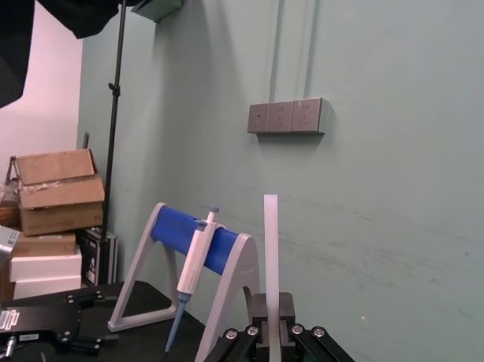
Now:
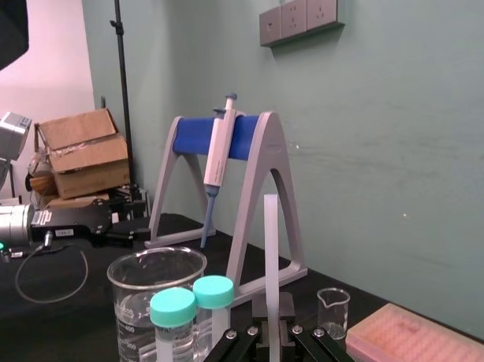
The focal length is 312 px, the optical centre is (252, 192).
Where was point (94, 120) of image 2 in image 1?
[75, 159]
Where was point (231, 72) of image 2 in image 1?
[217, 146]
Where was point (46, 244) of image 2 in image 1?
[8, 354]
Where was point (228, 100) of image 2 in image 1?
[211, 213]
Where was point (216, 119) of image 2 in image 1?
[197, 230]
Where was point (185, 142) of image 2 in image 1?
[165, 232]
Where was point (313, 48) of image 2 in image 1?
[294, 146]
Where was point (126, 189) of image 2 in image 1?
[95, 232]
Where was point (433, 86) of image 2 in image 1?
[395, 207]
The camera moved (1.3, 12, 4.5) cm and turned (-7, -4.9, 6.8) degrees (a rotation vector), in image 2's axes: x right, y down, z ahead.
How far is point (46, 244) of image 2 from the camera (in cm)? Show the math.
In image 1: (8, 354)
Lens distortion: small
Without the rotation = (8, 354) rotated by (7, 4.9, -6.8) degrees = (76, 324)
Parallax in y = 324 - 244 = 80 px
Pixels from centre = 324 - 192 = 132 px
Depth = (focal length * move down - pixels from centre * move ahead) / parallax = (312 * 12 - 132 * 4.5) / 80 = (3744 - 594) / 80 = 3150 / 80 = 39.4 cm
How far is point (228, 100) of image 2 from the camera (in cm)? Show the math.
In image 1: (211, 213)
Lens distortion: small
Without the rotation = (211, 213) rotated by (7, 4.9, -6.8) degrees = (238, 178)
Parallax in y = 178 - 100 = 78 px
Pixels from centre = 178 - 192 = -14 px
Depth = (focal length * move down - pixels from centre * move ahead) / parallax = (312 * 12 - (-14) * 4.5) / 78 = (3744 - (-63)) / 78 = 3807 / 78 = 48.8 cm
